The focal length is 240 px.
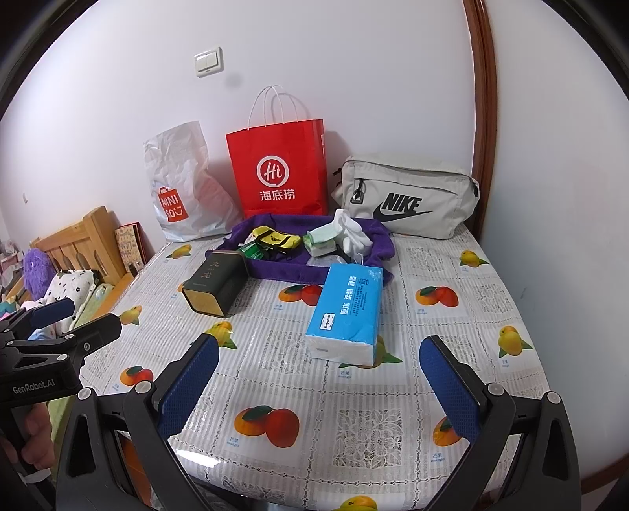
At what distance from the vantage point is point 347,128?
0.596 metres

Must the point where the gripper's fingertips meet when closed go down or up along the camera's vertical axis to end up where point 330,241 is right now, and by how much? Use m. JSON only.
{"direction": "up", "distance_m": 0.090}

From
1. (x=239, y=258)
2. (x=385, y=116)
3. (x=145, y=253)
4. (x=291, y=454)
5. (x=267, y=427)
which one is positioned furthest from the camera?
(x=145, y=253)

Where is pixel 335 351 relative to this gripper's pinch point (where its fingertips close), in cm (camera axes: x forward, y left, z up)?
(17.3, -2.0, -7.3)

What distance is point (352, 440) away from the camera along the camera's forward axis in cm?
22.5

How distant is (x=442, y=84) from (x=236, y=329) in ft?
2.645

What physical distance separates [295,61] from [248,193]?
407mm

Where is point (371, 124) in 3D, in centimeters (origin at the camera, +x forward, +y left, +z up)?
(58.5, -14.5, 40.0)

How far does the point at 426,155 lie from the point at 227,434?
79.6cm

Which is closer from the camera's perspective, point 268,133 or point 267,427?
point 267,427

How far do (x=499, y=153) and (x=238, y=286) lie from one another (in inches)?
30.44

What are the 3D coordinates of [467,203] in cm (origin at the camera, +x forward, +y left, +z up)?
(52.8, -38.3, 16.5)

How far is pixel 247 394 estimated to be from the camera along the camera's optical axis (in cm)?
28.5

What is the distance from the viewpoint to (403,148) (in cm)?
61.7

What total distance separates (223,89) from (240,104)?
7.8cm

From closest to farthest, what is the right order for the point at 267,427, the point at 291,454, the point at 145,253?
the point at 291,454, the point at 267,427, the point at 145,253

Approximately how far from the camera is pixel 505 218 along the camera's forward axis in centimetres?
53.3

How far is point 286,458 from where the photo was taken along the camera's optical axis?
0.212m

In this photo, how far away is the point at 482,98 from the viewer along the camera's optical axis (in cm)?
44.9

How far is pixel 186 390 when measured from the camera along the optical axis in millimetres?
74

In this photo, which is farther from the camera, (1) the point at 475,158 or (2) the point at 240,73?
(1) the point at 475,158

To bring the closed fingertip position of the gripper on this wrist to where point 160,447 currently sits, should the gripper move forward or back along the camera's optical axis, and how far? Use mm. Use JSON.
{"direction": "back", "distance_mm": 89}

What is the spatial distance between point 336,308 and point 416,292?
0.578ft

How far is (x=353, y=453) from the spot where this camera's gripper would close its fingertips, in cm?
19.5

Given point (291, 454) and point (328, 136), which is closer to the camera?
point (291, 454)

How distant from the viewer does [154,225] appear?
805 millimetres

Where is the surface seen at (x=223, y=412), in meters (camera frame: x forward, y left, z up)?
(0.260, 0.127, -0.192)
